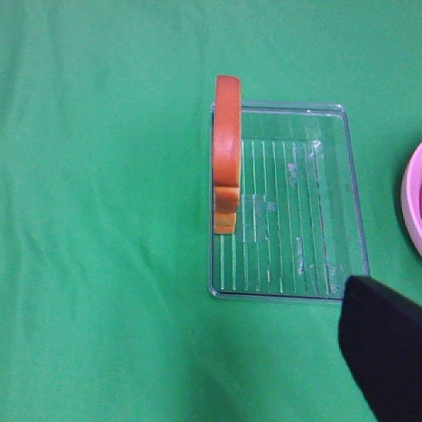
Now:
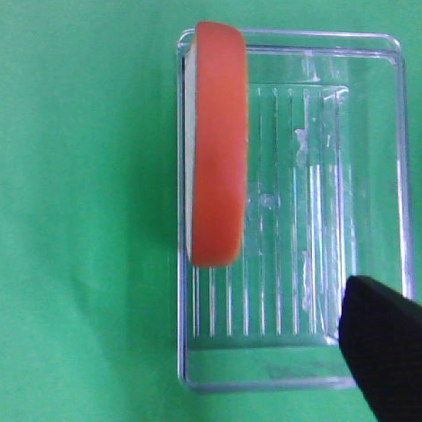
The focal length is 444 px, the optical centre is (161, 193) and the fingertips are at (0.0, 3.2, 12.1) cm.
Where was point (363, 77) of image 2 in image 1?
[326, 131]
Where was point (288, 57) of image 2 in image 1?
[278, 115]
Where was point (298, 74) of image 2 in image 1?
[287, 131]
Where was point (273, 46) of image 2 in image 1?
[268, 107]
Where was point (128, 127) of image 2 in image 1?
[179, 162]
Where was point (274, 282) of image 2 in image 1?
[277, 257]
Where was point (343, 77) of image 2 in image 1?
[315, 133]
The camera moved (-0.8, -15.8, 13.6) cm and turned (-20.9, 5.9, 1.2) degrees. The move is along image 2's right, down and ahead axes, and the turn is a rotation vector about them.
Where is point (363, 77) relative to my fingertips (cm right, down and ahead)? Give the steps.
In image 1: (326, 131)
Lens distortion: small
With the camera's turn undone = (326, 131) rotated by (20.9, -5.9, -1.2) degrees = (290, -50)
Shift in y = -50 − 77 = -127 px
Pixels from centre = -50 − 193 = -243 px
Depth = (focal length × move down − pixels from centre × move ahead) / shift = (444 × (-15.8) − (-243) × 13.6) / (-127) = (-7015.2 − (-3304.8)) / (-127) = -3710.4 / (-127) = 29.2 cm
Right of the camera = (x − centre x) × depth / focal length = (363 − 161) × 29.2 / 444 = 13.3 cm
Down from the camera = (y − centre y) × depth / focal length = (77 − 193) × 29.2 / 444 = -7.6 cm
Offset = (right, down, depth) − fingertips = (13.3, -7.6, 29.2) − (0.0, 3.2, 12.1) = (13.3, -10.8, 17.1) cm
Is that point where the fingertips would close? no
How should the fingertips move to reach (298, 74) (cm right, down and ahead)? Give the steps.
In image 1: (287, 131)
Lens distortion: small
With the camera's turn undone = (287, 131) rotated by (20.9, -5.9, -1.2) degrees = (248, -50)
Shift in y = -50 − 74 = -124 px
Pixels from centre = -50 − 193 = -243 px
Depth = (focal length × move down − pixels from centre × move ahead) / shift = (444 × (-15.8) − (-243) × 13.6) / (-124) = (-7015.2 − (-3304.8)) / (-124) = -3710.4 / (-124) = 29.9 cm
Right of the camera = (x − centre x) × depth / focal length = (298 − 161) × 29.9 / 444 = 9.2 cm
Down from the camera = (y − centre y) × depth / focal length = (74 − 193) × 29.9 / 444 = -8.0 cm
Offset = (right, down, depth) − fingertips = (9.2, -8.0, 29.9) − (0.0, 3.2, 12.1) = (9.2, -11.2, 17.8) cm
Is that point where the fingertips would close? no
